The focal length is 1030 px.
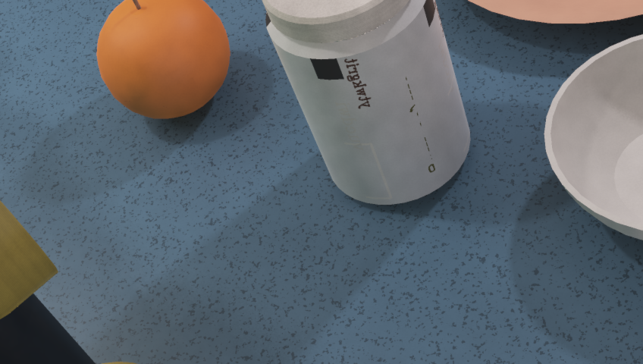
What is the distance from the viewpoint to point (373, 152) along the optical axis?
502 millimetres

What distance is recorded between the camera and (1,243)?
33.5cm

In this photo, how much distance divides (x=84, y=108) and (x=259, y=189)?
0.158 m

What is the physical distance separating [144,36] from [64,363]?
24.0 cm

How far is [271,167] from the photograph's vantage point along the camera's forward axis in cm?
58.3

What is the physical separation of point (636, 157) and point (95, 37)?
15.06 inches

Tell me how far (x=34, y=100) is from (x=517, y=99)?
32.3 cm

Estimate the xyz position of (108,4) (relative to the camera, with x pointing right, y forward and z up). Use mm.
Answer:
(-152, 733, 127)

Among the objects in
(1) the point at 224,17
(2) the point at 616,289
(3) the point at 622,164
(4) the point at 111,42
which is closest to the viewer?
(2) the point at 616,289

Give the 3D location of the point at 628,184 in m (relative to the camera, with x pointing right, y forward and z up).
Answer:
(0.149, 0.501, -0.001)

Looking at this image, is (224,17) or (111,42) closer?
(111,42)

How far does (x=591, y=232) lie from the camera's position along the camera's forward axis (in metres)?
0.494

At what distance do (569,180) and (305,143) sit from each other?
0.167 meters

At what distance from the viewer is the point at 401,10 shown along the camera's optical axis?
1.497 feet

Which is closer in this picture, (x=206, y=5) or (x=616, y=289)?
(x=616, y=289)

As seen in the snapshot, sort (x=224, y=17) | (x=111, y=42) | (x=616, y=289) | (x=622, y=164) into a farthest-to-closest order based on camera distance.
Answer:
(x=224, y=17) → (x=111, y=42) → (x=622, y=164) → (x=616, y=289)

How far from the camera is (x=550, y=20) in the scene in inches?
22.06

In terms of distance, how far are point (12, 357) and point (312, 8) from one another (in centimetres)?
19.3

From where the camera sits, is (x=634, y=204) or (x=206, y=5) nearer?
(x=634, y=204)

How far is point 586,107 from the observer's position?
0.512 metres

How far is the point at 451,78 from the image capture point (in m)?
0.507

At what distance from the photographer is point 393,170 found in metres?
0.512

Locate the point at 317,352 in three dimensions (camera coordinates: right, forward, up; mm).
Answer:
(-2, 495, -82)
